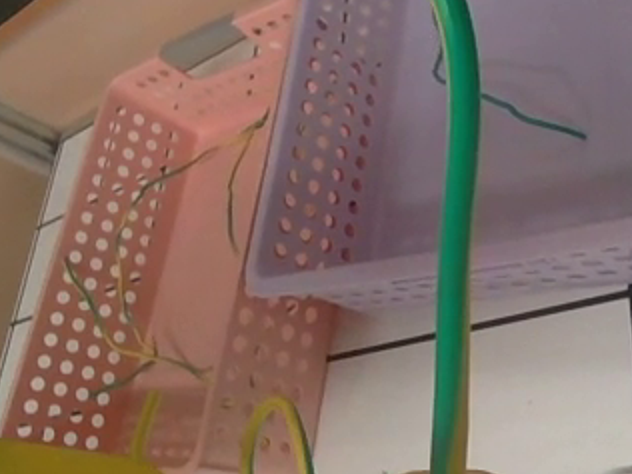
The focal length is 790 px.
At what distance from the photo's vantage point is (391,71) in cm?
50.6

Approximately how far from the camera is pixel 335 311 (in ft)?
1.550

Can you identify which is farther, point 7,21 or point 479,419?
point 7,21

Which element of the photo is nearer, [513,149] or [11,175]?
[513,149]

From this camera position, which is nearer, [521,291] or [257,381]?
[521,291]

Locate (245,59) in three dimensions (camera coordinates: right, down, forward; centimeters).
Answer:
(-4.8, -12.3, 55.7)

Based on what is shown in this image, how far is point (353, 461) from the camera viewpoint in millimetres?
423

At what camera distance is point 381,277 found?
343mm

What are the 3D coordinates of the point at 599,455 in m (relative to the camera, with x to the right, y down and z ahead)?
(0.121, 0.094, 0.326)

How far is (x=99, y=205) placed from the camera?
59.8cm

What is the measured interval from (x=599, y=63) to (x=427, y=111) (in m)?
0.115

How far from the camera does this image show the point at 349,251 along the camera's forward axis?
0.457 m

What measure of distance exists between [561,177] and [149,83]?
0.342 meters

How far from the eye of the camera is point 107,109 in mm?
613

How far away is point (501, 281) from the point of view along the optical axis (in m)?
0.355

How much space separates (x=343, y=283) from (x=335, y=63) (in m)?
0.170

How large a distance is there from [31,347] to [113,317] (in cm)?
6.1

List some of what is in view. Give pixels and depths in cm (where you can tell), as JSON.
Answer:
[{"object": "dark cable", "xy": [553, 127]}, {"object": "pink basket", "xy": [173, 275], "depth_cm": 61.0}, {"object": "held cable", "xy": [459, 133]}]
